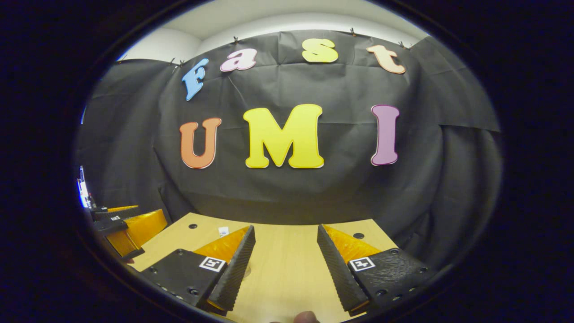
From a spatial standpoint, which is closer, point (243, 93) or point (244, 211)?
point (243, 93)

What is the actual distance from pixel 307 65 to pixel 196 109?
2.240ft

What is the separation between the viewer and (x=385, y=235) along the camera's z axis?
0.503m

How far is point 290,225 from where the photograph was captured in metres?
0.701

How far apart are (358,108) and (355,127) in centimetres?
10.8

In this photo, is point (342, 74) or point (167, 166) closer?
point (342, 74)

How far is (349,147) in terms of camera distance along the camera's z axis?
57.5cm

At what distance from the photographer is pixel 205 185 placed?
0.692 meters

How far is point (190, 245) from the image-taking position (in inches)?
17.27

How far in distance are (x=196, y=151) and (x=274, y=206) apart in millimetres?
549

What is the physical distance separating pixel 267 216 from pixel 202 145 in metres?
0.553

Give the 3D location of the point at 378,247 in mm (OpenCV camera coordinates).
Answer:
(396, 412, 433)

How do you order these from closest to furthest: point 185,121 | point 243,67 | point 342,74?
point 342,74
point 243,67
point 185,121

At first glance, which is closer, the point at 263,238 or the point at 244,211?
the point at 263,238

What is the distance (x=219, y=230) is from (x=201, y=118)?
0.699 meters

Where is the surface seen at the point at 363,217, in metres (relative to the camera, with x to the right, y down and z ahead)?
(0.428, 0.334, 0.679)

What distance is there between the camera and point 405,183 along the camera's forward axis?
0.564 metres

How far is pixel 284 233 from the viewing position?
63.4cm

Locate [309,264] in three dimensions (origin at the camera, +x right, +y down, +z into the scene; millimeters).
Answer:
(80, 424, 415)

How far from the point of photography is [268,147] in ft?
2.071

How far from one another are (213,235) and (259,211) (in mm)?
291

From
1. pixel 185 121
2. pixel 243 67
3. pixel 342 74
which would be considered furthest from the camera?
pixel 185 121

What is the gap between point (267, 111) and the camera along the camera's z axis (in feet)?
1.994
